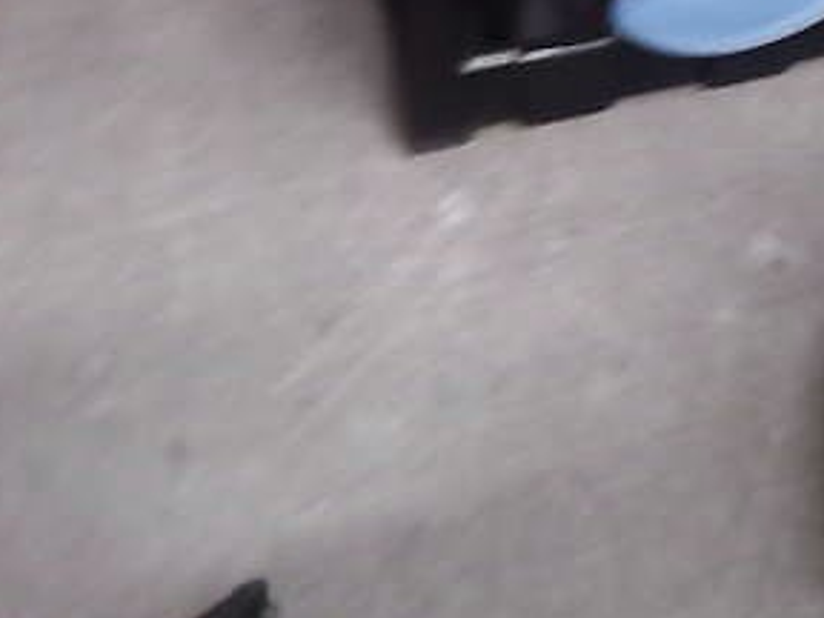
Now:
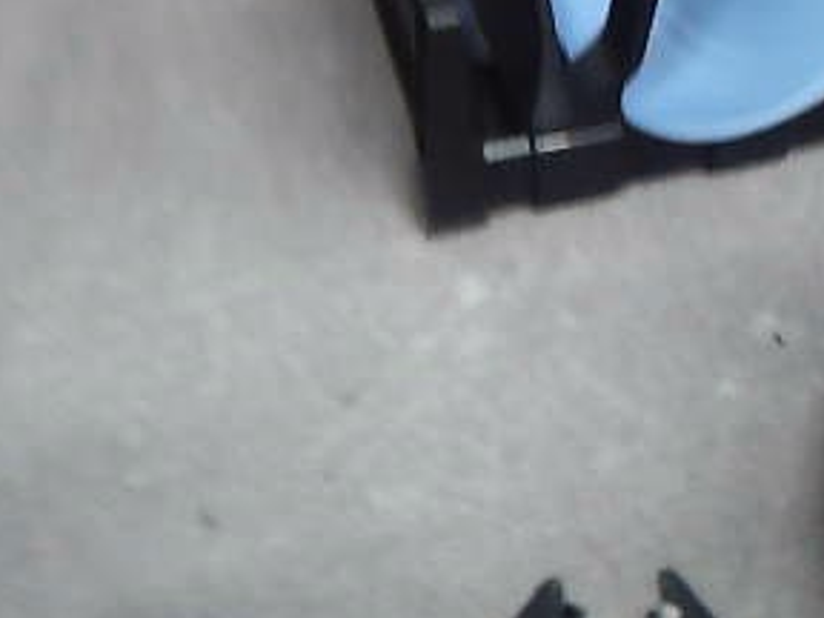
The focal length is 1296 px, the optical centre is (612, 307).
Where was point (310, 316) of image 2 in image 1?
[283, 236]
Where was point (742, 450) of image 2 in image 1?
[738, 381]
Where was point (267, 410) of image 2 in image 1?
[238, 336]
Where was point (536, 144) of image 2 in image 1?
[522, 57]
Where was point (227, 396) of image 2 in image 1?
[195, 321]
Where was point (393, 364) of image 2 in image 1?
[371, 288]
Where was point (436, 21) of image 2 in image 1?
out of view
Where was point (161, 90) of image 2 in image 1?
out of view
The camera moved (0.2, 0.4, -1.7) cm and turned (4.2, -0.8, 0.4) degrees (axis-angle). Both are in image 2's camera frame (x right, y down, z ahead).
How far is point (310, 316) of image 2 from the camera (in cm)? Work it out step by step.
Same point in image 1: (283, 236)
Lens distortion: small
Without the rotation = (283, 236) rotated by (-4.2, 0.8, -0.4) degrees = (302, 333)
Shift in y = 333 - 316 = 17 px
Pixels from centre = 333 - 307 = 26 px
Depth = (focal length * move down - pixels from centre * move ahead) / shift = (1296 * 0.4 - 26 * (-1.7)) / 17 = (518.4 - (-44.2)) / 17 = 562.6 / 17 = 33.1 cm
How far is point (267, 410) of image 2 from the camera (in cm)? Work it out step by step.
Same point in image 1: (238, 336)
Lens distortion: small
Without the rotation = (238, 336) rotated by (-4.2, 0.8, -0.4) degrees = (256, 434)
Shift in y = 434 - 410 = 24 px
Pixels from centre = 434 - 307 = 127 px
Depth = (focal length * move down - pixels from centre * move ahead) / shift = (1296 * 0.4 - 127 * (-1.7)) / 24 = (518.4 - (-215.9)) / 24 = 734.3 / 24 = 30.6 cm
